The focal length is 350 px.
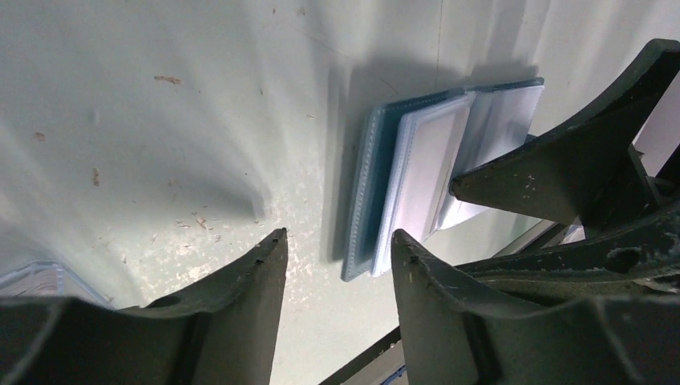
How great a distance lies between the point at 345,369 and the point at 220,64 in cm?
25.2

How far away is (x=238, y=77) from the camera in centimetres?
11.5

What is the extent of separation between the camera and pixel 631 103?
15.8cm

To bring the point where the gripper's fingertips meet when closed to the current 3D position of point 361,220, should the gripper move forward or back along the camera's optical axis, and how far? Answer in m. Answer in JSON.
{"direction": "forward", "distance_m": 0.026}

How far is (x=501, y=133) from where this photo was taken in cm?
22.4

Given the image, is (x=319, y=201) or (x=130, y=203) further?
(x=319, y=201)

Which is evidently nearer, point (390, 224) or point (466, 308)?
point (466, 308)

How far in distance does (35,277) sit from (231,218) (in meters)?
0.063

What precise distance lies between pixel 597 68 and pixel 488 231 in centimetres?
16.2

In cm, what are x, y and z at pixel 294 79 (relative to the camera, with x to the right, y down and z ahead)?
(-1.8, -4.2, 12.8)

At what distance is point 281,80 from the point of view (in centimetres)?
12.5

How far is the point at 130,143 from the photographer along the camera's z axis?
0.105 m

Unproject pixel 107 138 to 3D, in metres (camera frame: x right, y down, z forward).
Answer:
(-0.070, -0.016, 0.101)

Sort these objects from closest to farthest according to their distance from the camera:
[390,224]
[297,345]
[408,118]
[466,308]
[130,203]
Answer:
1. [466,308]
2. [130,203]
3. [408,118]
4. [390,224]
5. [297,345]

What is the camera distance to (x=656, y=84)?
0.496ft

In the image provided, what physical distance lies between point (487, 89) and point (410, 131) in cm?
8.0

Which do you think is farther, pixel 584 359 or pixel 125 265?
pixel 125 265

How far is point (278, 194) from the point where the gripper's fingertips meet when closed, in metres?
0.032

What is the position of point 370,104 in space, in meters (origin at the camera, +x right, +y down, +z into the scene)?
(0.013, -0.040, 0.156)

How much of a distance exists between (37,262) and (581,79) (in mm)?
355

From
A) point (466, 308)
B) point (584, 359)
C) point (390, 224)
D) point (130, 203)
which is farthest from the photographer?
point (390, 224)

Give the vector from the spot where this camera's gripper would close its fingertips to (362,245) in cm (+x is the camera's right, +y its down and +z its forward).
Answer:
(1.3, 0.9, 3.8)

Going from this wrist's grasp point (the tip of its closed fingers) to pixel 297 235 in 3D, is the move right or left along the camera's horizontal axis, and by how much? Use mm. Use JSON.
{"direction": "left", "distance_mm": 20}

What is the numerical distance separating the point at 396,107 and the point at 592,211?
0.131 metres

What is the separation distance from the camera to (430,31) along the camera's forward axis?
156 millimetres

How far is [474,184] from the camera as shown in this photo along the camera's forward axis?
8.24 inches

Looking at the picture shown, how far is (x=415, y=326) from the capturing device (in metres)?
0.101
